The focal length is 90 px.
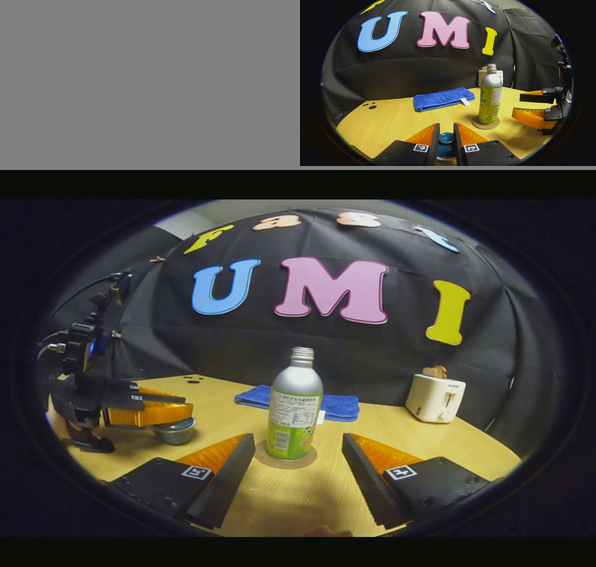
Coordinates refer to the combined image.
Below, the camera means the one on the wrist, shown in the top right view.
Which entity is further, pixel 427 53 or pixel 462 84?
pixel 462 84

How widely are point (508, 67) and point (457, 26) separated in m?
0.710

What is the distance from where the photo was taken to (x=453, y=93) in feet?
1.771

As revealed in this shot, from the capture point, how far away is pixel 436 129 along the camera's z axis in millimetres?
110

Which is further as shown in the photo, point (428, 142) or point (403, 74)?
point (403, 74)

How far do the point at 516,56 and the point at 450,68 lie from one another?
2.648 ft

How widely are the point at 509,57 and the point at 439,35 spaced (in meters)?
0.778

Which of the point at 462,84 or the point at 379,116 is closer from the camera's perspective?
the point at 379,116

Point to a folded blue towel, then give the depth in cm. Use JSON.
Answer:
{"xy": [443, 102], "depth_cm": 41.4}

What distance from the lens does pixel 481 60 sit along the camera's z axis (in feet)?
2.289

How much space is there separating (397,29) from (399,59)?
218 mm

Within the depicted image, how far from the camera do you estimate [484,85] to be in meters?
0.195

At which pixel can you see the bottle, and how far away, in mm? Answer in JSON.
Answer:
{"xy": [489, 102], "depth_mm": 189}

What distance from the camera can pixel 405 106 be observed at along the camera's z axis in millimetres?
408

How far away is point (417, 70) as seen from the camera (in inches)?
19.89

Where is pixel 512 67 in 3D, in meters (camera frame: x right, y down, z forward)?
(0.759, -0.219, 0.776)

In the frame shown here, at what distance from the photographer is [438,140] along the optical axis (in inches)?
3.63

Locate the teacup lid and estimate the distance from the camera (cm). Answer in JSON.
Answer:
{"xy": [446, 138], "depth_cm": 9.8}

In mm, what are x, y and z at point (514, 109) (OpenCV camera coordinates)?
(158, 70, 146)

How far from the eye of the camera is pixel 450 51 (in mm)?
551

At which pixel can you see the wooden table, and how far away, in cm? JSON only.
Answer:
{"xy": [394, 122], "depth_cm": 23.9}
